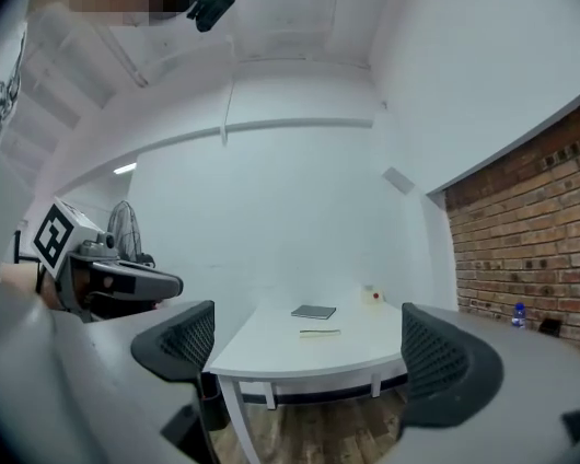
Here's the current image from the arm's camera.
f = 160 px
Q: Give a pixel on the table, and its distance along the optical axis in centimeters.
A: (266,348), 57.4 cm
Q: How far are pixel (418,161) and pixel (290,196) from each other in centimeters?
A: 101.7
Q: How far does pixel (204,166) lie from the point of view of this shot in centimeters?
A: 129.4
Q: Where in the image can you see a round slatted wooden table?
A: not found
